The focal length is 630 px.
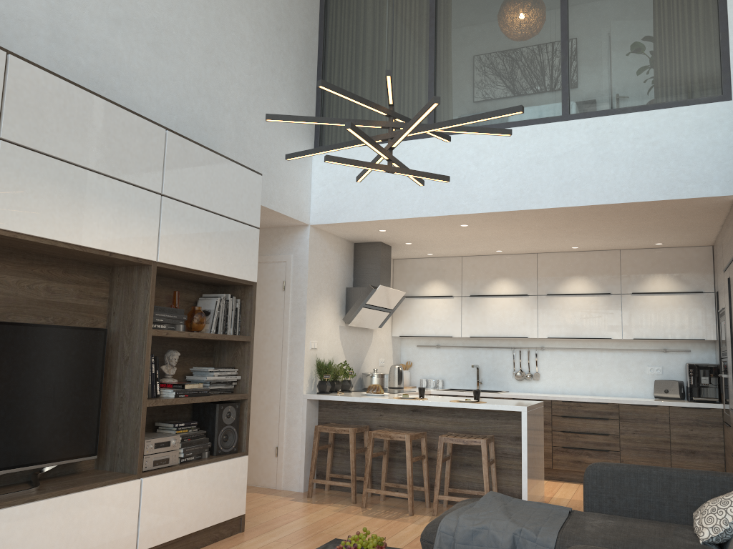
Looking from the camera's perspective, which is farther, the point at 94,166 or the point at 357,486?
the point at 357,486

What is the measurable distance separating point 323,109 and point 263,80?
924 millimetres

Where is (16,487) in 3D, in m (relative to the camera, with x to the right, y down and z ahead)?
(-1.67, 1.02, 3.03)

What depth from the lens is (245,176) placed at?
4394 millimetres

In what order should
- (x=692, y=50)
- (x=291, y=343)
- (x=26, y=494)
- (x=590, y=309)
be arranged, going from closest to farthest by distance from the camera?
(x=26, y=494) < (x=692, y=50) < (x=291, y=343) < (x=590, y=309)

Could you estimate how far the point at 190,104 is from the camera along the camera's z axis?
441 centimetres

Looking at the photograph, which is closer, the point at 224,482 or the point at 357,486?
the point at 224,482

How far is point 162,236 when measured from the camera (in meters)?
3.62

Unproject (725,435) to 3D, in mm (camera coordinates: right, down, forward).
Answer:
(3267, 1469, 5777)

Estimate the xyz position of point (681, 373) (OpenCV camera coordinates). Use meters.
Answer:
(3.28, 1.03, 6.61)

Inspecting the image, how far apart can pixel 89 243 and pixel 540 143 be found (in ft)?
11.5

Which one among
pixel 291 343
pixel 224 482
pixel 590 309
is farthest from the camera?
pixel 590 309

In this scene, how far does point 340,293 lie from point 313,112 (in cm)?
179

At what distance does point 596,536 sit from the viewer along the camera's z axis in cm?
288

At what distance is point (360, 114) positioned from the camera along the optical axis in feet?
19.3

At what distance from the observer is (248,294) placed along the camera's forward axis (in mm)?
4483

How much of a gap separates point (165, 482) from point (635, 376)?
5126mm

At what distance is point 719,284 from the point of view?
585 cm

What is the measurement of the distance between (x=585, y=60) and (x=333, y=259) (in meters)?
2.88

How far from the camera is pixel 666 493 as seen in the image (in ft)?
10.8

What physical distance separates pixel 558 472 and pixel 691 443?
1281 mm

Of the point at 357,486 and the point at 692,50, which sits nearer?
the point at 692,50

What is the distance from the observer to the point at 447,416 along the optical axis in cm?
536
